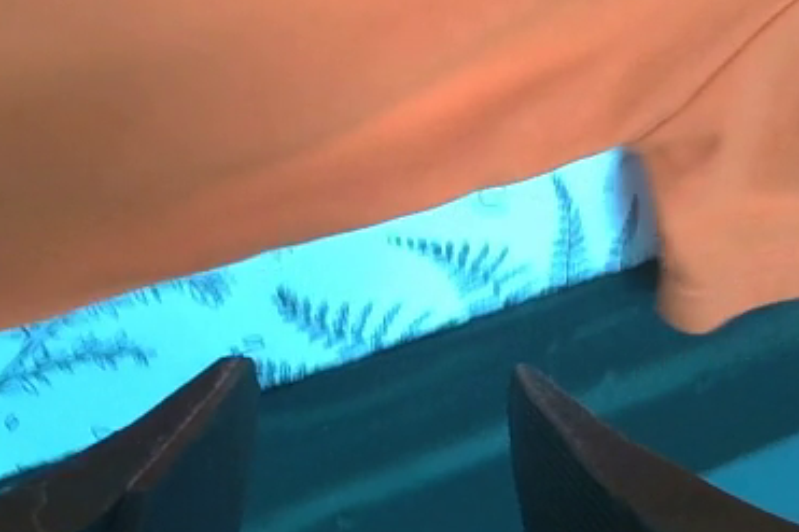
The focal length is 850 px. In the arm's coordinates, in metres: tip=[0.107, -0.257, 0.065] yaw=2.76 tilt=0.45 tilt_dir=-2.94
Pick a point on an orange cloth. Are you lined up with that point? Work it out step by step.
Orange cloth: pixel (136, 18)
Spot straight below the gripper: (289, 232)
Offset right in the image ≈ -0.025 m
Offset up in the image ≈ 0.051 m
Image right, in the arm's axes = (cos(yaw), sin(yaw)) = (cos(2.76), sin(2.76)) = (-0.928, 0.372)
Image up, in the arm's axes = (-sin(yaw), cos(yaw)) = (-0.372, -0.928)
Move = offset right · image right + offset up · image up = -0.025 · (-0.928, 0.372) + 0.051 · (-0.372, -0.928) = (0.004, -0.057) m
New position = tip + move = (0.107, -0.257) + (0.004, -0.057) = (0.111, -0.314) m
Distance to move = √(0.004² + (-0.057)²) = 0.057 m
Lined up (within 0.02 m)? 0.057 ≥ 0.02, so no
